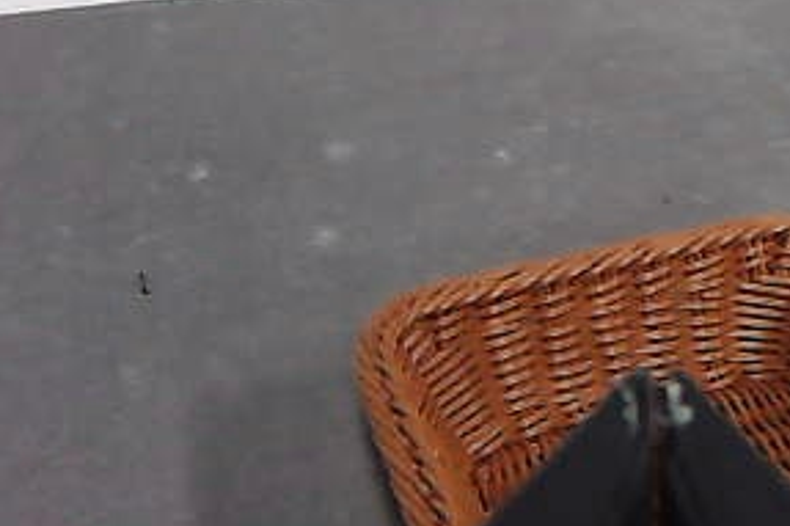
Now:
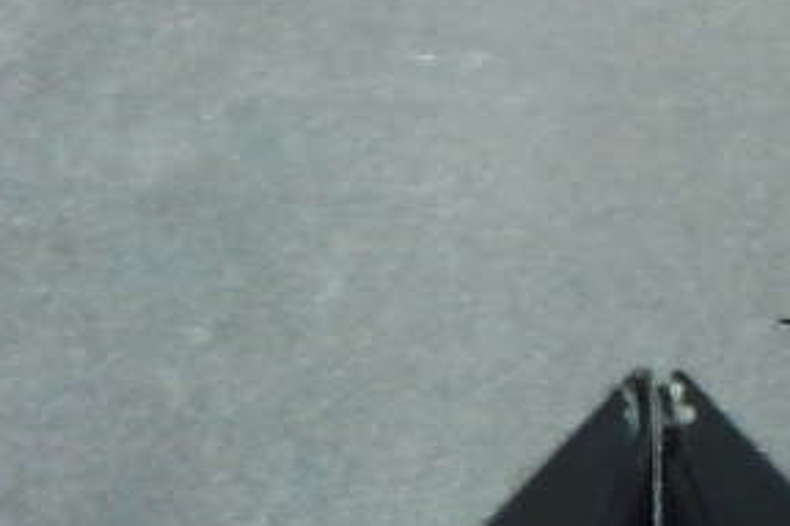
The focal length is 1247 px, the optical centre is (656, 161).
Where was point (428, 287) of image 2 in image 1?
out of view
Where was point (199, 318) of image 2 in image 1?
out of view
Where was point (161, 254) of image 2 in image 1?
out of view
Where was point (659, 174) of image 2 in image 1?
out of view
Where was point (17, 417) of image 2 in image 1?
out of view
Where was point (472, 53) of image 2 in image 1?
out of view
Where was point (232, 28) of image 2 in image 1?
out of view
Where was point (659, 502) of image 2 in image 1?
on the gripper
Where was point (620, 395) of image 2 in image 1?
on the gripper
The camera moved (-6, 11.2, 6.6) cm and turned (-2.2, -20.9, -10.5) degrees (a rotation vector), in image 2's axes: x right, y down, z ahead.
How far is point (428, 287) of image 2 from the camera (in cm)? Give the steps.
Match in image 1: out of view, so can't triangulate
Depth ≈ 31.3 cm
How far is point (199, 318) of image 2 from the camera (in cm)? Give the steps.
Match in image 1: out of view, so can't triangulate
Depth ≈ 30.4 cm
